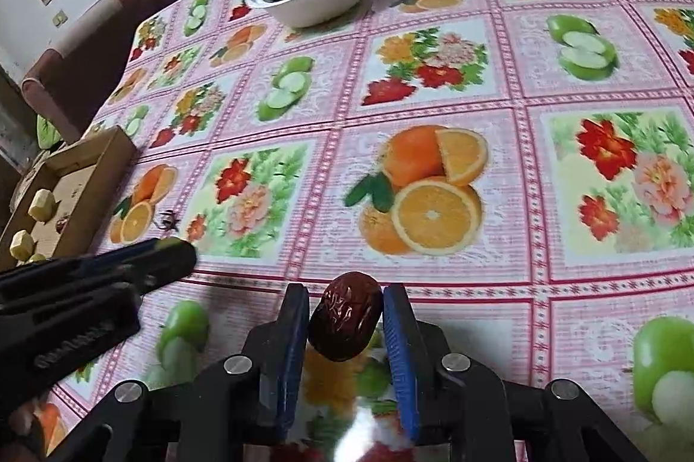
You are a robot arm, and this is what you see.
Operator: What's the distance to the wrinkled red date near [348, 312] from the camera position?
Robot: 4.6 inches.
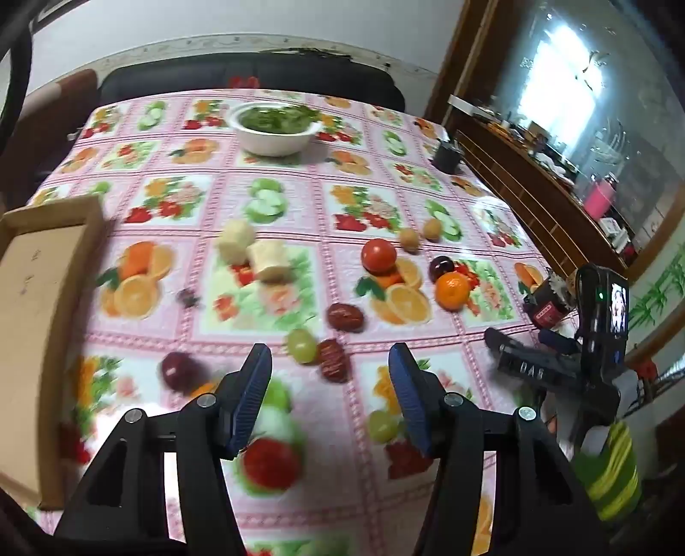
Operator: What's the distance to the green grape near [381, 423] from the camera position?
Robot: 6.5 inches.
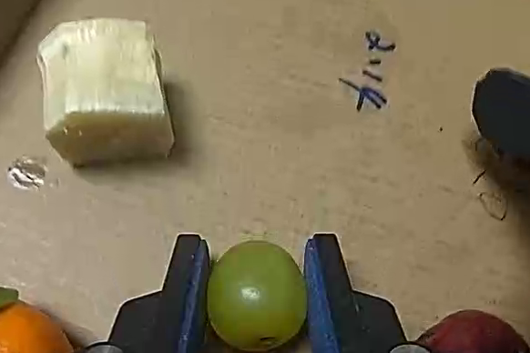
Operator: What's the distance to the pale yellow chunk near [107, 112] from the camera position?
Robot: 4.8 inches.
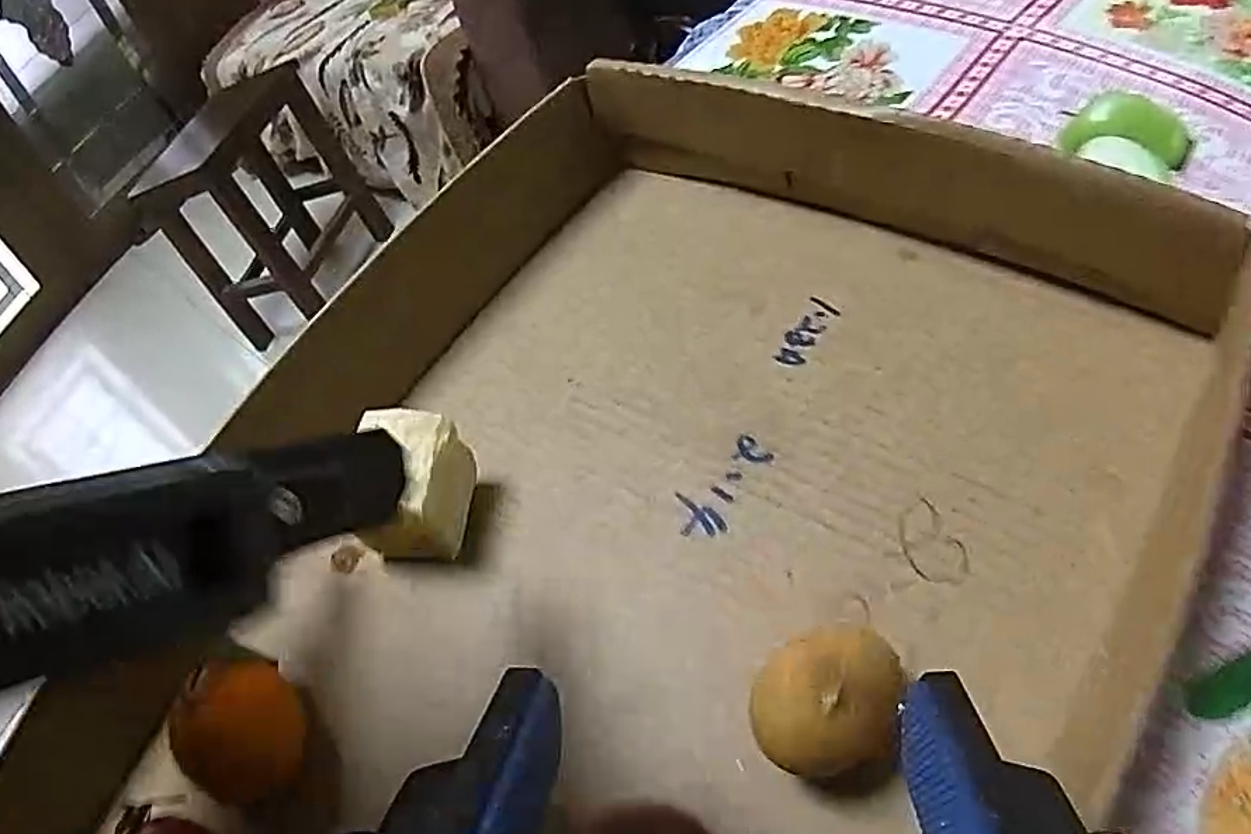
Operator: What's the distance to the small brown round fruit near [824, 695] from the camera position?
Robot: 5.5 inches.
